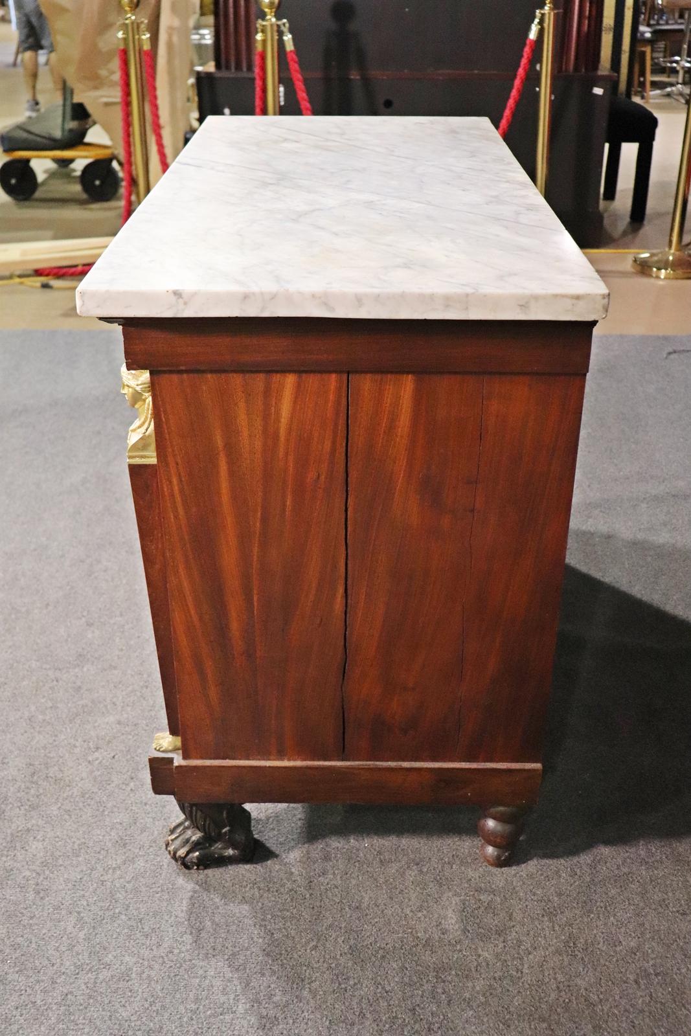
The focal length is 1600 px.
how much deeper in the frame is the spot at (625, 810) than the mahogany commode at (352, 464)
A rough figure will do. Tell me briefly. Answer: About 38 cm.
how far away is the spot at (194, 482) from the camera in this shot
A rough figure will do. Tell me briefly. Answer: It's about 255 cm away.
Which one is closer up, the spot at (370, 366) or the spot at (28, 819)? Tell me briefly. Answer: The nearer one is the spot at (370, 366).
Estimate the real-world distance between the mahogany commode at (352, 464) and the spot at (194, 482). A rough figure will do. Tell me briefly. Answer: I'd say 25 cm.
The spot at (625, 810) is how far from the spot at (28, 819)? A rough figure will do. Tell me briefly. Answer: Around 108 cm, point to point.
